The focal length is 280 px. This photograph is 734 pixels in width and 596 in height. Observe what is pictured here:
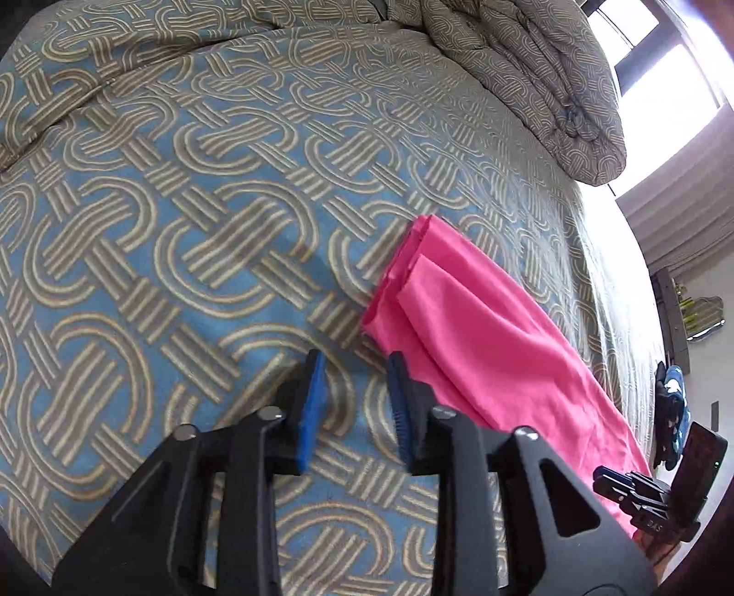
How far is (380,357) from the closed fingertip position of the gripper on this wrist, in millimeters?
14

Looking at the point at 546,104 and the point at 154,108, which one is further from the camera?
the point at 546,104

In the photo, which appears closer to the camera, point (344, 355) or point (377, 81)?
point (344, 355)

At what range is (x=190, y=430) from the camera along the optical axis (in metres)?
0.065

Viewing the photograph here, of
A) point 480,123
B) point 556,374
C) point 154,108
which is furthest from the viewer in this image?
point 480,123

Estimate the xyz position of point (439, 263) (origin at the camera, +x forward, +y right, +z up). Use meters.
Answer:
(0.163, 0.050, 0.016)

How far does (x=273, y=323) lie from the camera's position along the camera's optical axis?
122 millimetres

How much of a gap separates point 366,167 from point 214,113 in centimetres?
12.0

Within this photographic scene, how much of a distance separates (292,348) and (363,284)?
52mm

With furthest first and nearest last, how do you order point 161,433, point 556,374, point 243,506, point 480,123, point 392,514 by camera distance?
point 480,123
point 556,374
point 392,514
point 161,433
point 243,506

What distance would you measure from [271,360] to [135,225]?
98 millimetres

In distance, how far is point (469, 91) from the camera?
1.280ft

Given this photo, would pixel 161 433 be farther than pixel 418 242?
No

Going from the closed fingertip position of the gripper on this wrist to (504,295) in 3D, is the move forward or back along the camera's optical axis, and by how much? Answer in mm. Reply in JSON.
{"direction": "forward", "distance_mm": 40}

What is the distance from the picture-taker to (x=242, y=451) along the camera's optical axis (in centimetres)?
6.1

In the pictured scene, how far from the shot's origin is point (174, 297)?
0.106 metres

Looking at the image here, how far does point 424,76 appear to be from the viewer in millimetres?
330

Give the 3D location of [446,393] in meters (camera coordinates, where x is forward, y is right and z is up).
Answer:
(0.140, 0.049, -0.055)

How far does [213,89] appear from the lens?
0.524 ft

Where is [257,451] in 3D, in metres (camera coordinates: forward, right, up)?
(0.061, -0.026, -0.042)

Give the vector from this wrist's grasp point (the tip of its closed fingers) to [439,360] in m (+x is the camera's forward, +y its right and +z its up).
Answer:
(0.007, 0.044, -0.001)

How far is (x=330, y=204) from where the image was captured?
0.162 meters

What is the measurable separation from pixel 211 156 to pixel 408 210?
13.6 centimetres

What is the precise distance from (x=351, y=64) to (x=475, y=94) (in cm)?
28.7

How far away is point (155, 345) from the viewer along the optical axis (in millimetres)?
95

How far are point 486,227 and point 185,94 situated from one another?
0.904 feet

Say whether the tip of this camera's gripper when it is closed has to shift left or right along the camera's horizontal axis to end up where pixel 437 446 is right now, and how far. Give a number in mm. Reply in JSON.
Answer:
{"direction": "right", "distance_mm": 24}
